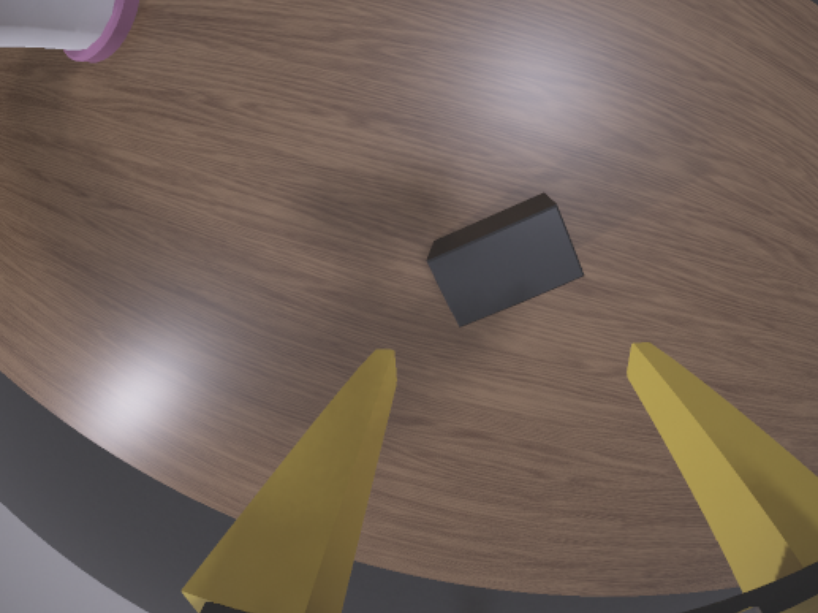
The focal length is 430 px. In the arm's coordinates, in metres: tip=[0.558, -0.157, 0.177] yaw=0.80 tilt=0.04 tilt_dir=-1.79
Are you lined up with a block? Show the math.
Block: at (503, 260)
Spot straight below the gripper: (496, 246)
Gap right in the picture: about 0.004 m
Gap up in the picture: about -0.007 m
Picture right, in the arm's axes = (cos(yaw), sin(yaw)) = (cos(0.80), sin(0.80)) = (0.697, 0.717)
Picture up, in the arm's axes = (-sin(yaw), cos(yaw)) = (-0.717, 0.697)
Move = gap right * picture right + gap up * picture up = 0.004 * (0.697, 0.717) + (-0.007) * (-0.717, 0.697) = (0.008, -0.002) m
Goal = tip + move = (0.558, -0.157) + (0.008, -0.002) = (0.566, -0.159) m
Distance to move = sqrt(0.008^2 + (-0.002)^2) = 0.008 m
Lined up (within 0.02 m)? 0.008 < 0.02, so yes
